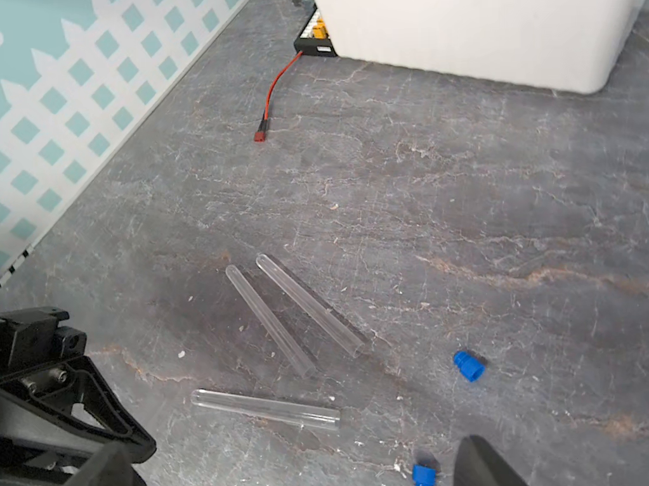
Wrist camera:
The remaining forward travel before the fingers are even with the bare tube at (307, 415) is 0.200 m.
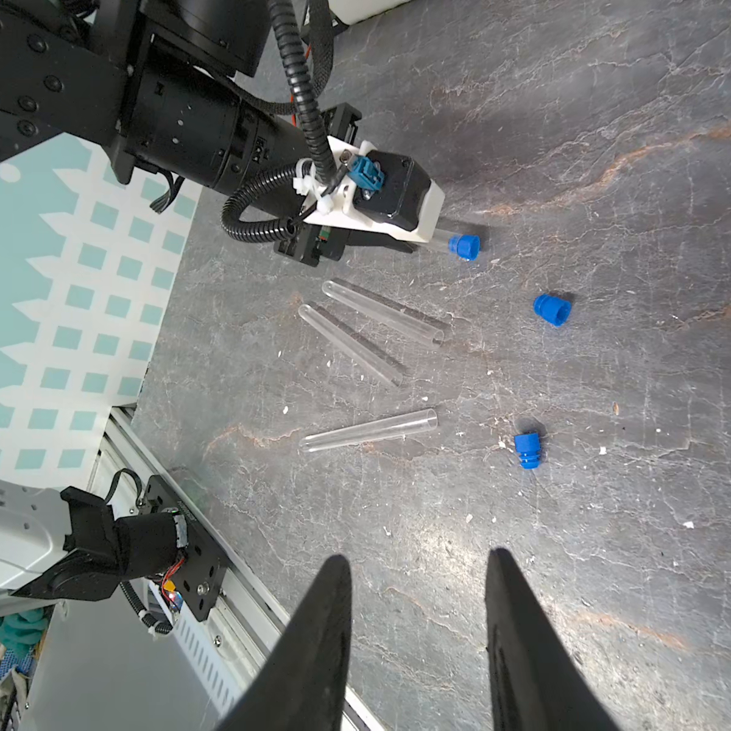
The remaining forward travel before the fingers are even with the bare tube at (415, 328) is 0.247 m.
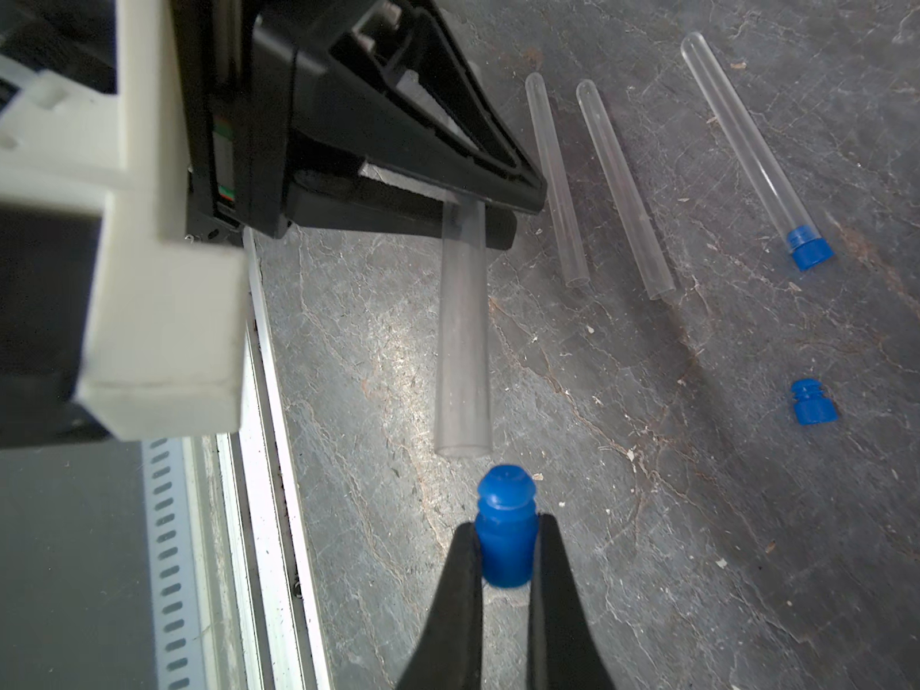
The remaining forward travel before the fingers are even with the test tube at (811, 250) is 0.142 m.
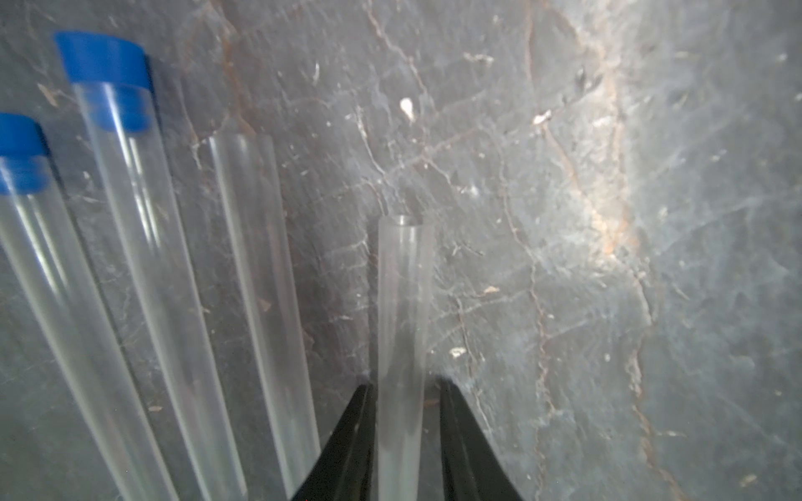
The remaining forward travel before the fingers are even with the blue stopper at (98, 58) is 0.021 m.
